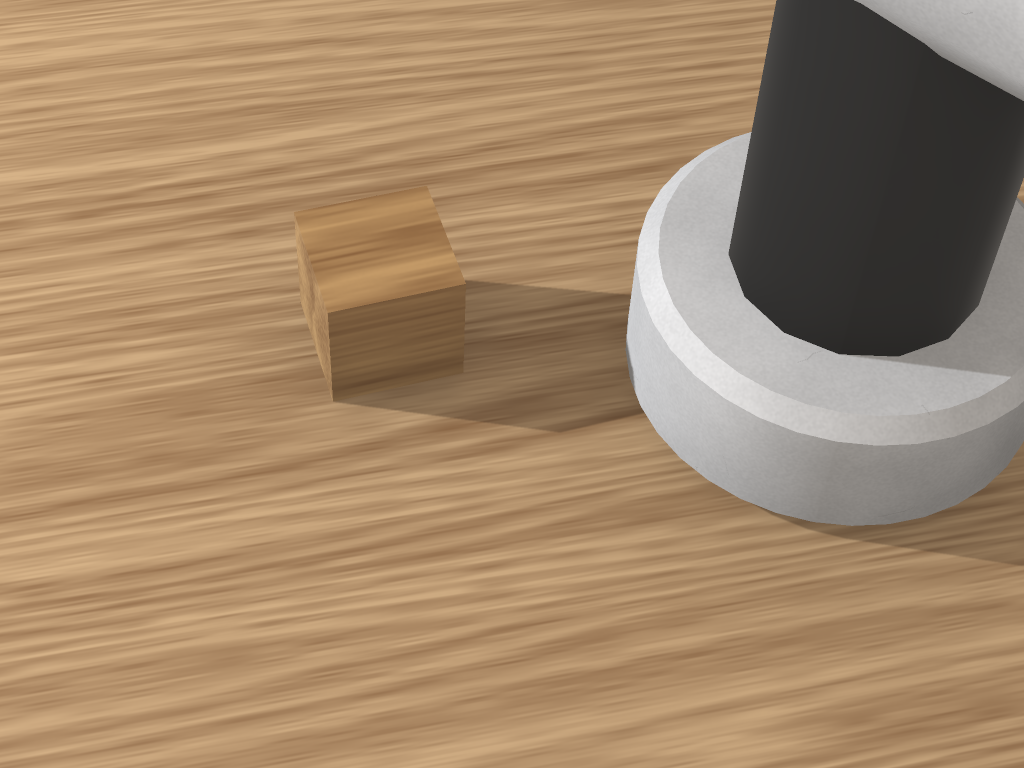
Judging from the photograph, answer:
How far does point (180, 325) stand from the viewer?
40.9 centimetres

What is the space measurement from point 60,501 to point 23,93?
4.80 inches

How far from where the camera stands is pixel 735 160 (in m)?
0.398

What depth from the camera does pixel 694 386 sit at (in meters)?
0.368

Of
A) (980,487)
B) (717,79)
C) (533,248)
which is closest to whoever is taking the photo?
(980,487)

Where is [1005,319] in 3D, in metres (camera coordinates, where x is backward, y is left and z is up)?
(-0.373, -0.098, 0.013)

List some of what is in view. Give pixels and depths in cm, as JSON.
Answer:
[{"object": "block", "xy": [381, 292], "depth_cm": 37.9}]

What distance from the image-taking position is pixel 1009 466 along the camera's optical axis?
1.292 ft

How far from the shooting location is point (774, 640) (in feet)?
1.198

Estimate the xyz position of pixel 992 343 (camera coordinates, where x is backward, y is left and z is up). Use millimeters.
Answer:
(-369, -94, 8)

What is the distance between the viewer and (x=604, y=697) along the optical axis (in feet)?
1.168

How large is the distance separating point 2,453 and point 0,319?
37 mm

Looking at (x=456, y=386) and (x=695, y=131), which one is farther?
(x=695, y=131)

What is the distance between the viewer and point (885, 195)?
1.086 feet

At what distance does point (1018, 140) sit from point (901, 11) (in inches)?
1.88

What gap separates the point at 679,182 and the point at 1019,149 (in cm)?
8.2

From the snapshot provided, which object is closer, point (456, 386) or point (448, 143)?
point (456, 386)

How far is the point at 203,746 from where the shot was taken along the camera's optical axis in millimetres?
346
